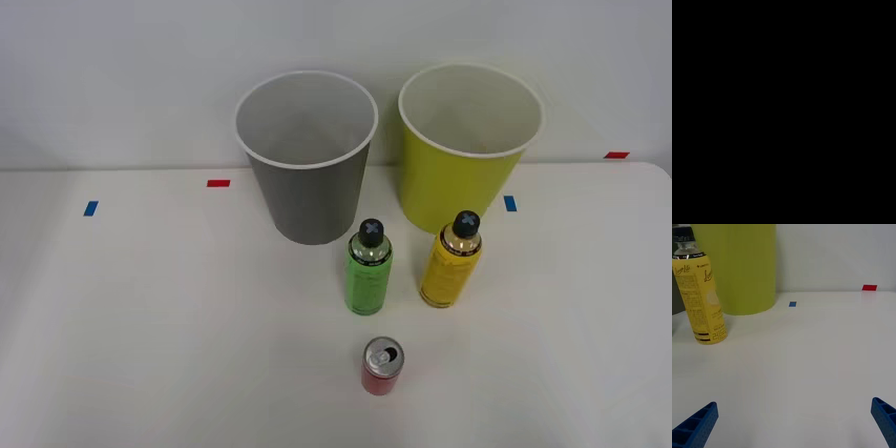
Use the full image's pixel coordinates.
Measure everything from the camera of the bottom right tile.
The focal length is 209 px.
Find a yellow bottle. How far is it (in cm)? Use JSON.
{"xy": [699, 289], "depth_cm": 36.0}
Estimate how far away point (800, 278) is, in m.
0.66
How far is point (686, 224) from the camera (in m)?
0.58
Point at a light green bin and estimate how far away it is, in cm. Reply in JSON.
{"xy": [734, 260], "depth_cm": 45.7}
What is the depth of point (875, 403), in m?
0.14
